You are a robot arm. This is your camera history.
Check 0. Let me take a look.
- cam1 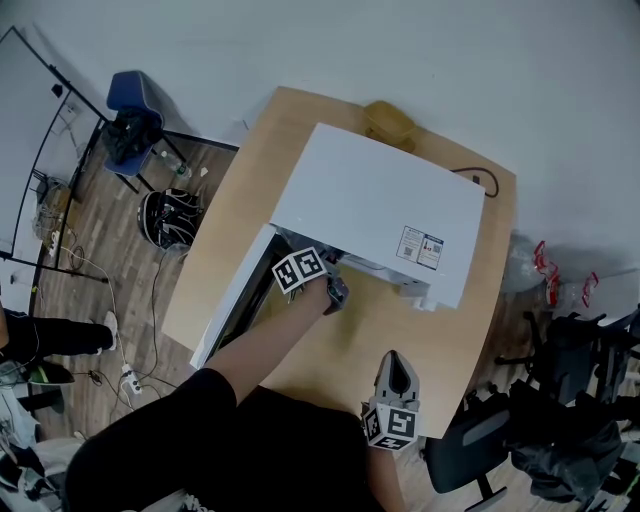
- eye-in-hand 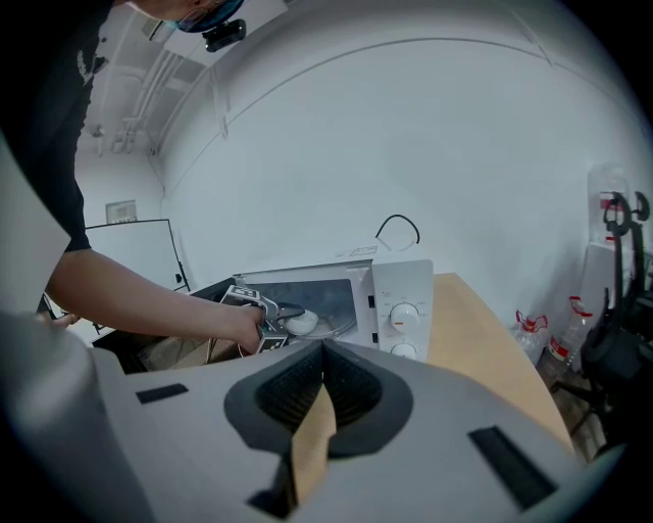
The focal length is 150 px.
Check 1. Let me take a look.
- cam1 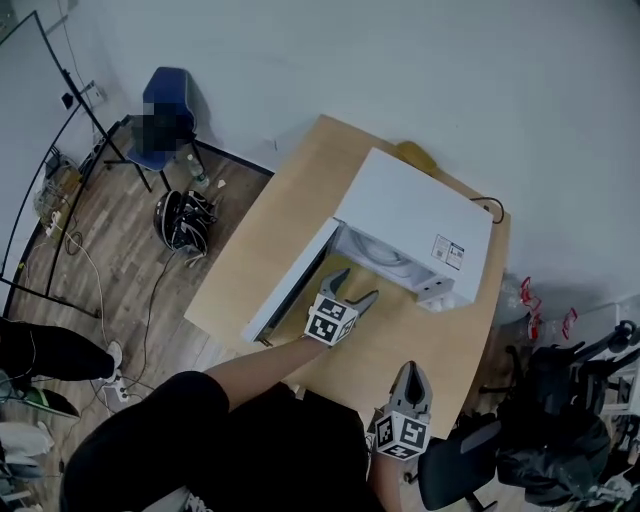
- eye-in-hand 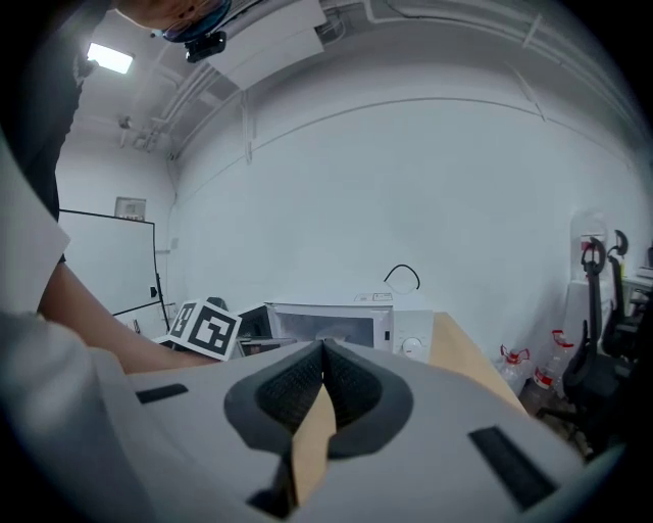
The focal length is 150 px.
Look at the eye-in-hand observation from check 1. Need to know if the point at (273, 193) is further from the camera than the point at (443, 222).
yes
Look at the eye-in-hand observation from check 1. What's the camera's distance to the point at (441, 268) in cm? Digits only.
68.3
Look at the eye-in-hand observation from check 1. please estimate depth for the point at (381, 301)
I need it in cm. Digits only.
32.8
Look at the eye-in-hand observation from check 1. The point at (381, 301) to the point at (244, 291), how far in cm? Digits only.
116.0
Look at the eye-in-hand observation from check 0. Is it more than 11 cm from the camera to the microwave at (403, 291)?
yes
